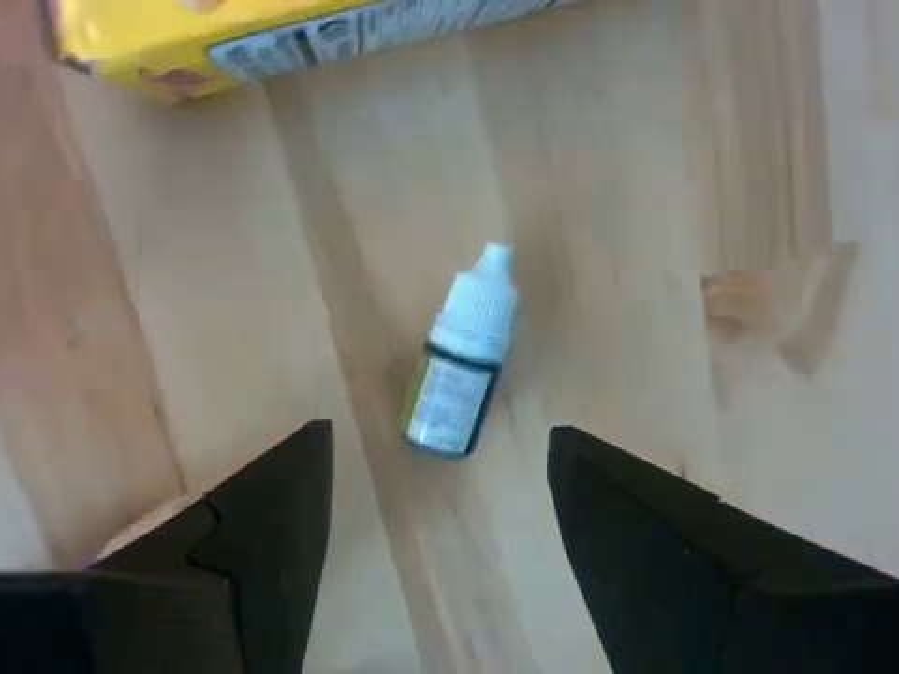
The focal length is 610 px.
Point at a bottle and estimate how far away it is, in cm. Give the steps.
Location: (467, 345)
Edges: (430, 452), (501, 243)
Apparent span = sqrt((501 - 430)**2 + (452 - 243)**2) = 221 px
Real span ~ 4.9 cm
Distance from the camera = focal length * real span / apparent span = 610 * 4.9 / 221 = 13.5 cm
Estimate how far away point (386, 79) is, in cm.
13.5
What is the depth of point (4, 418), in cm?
14.9
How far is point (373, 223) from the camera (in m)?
0.142
